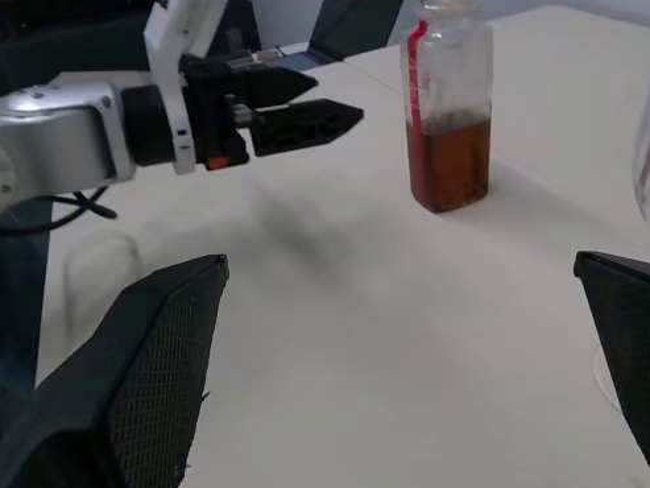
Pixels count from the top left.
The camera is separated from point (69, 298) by 370 mm.
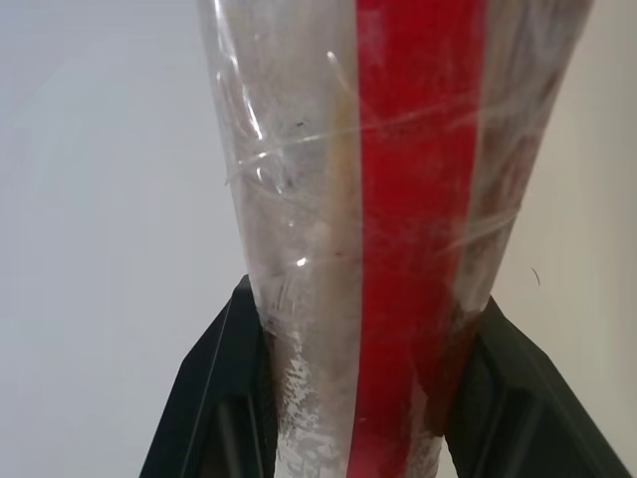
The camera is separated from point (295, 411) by 72 mm.
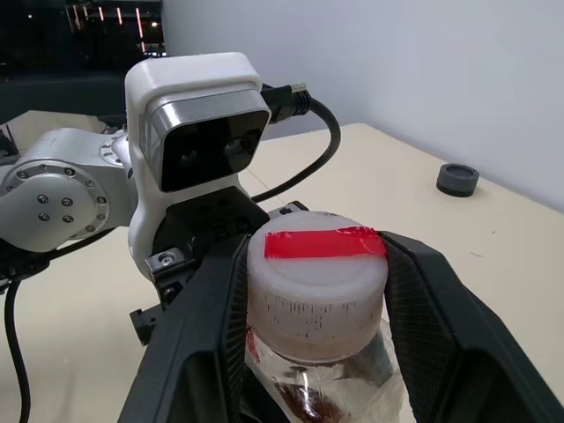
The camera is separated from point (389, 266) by 88 mm.
